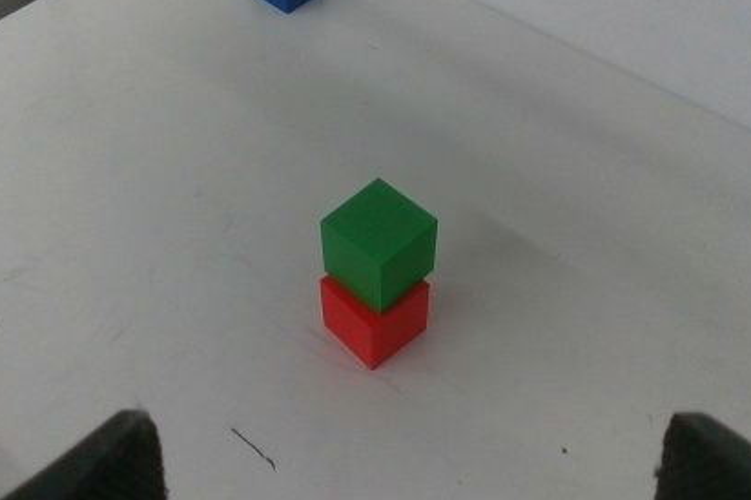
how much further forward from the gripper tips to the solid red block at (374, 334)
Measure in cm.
35.7 cm

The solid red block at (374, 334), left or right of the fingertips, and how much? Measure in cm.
0.2 cm left

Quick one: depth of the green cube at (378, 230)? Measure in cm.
47.2 cm

